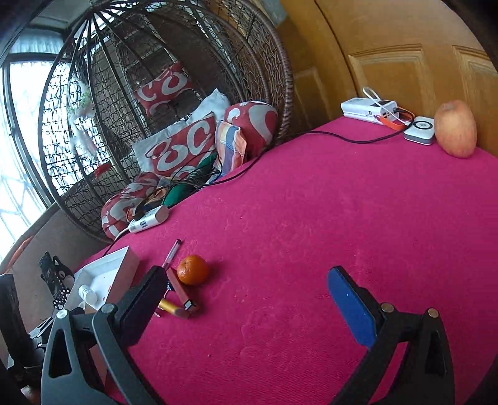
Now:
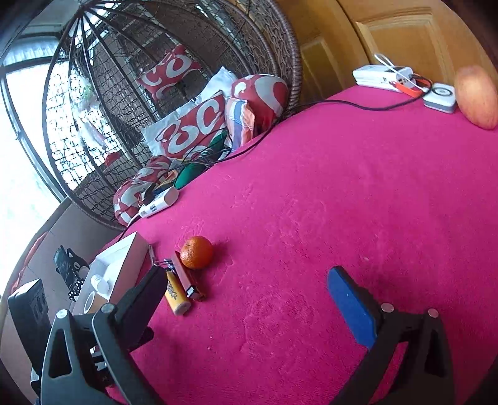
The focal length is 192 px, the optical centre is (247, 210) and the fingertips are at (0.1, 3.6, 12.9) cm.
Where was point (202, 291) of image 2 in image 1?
[199, 305]
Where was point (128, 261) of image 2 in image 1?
[120, 273]
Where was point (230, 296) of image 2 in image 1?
[227, 308]
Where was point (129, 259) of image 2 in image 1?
[122, 272]
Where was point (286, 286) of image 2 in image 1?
[279, 298]
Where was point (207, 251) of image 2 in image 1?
[202, 268]
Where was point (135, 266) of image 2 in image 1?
[128, 279]
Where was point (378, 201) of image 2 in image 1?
[358, 226]
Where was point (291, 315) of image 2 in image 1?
[285, 322]
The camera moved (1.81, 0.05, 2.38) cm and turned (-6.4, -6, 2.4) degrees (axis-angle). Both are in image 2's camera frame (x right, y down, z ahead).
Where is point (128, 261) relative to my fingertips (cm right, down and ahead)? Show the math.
Match in image 1: (120, 273)
Lens distortion: too large to triangulate
Depth ≈ 27.9 cm
Right of the camera ≈ -20.8 cm
Down from the camera ≈ 8.8 cm
From the fingertips = (right, down, depth) − fingertips = (-20.8, 8.8, 27.9) − (0.1, 3.6, 12.9) = (-20.9, 5.2, 15.0) cm
Would the fingertips close on that exact spot? no
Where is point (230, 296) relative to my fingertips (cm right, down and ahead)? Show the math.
Match in image 1: (227, 308)
Lens distortion: noticeable, but triangulation still works here
Without the rotation = (227, 308) rotated by (6.4, 6, -2.4) degrees = (251, 282)
Disparity in x = 251 − 230 = 21 px
Pixels from centre = 251 − 247 = 4 px
Depth = (focal length × move right − pixels from centre × move ahead) ÷ disparity = (192 × 1.81 − 4 × 2.38) ÷ 21 = (347.52 − 9.52) ÷ 21 = 338 ÷ 21 = 16.1 cm
Right of the camera ≈ -1.5 cm
Down from the camera ≈ 7.8 cm
From the fingertips = (right, down, depth) − fingertips = (-1.5, 7.8, 16.1) − (0.1, 3.6, 12.9) = (-1.6, 4.2, 3.2) cm
Would the fingertips close on that exact spot? no
